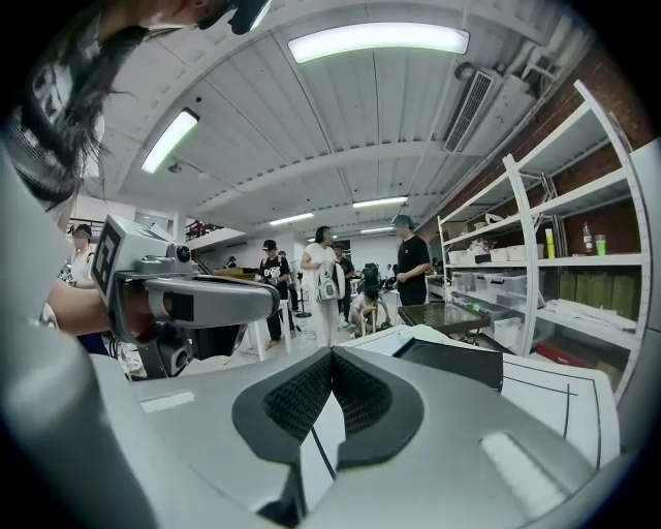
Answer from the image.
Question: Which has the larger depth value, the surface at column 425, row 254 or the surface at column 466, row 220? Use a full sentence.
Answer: From the camera's viewpoint, the farther of the surface at column 425, row 254 and the surface at column 466, row 220 is the surface at column 466, row 220.

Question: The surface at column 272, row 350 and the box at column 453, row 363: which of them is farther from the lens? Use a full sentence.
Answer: Between the surface at column 272, row 350 and the box at column 453, row 363, the more distant from the lens is the surface at column 272, row 350.

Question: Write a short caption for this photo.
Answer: Gripper view of a busy workshop

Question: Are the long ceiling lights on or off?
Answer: On

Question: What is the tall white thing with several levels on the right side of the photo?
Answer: It is a metal shelving unit holding bins and other items.

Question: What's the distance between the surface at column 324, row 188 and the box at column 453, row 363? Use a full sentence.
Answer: The surface at column 324, row 188 and the box at column 453, row 363 are 3.58 m apart.

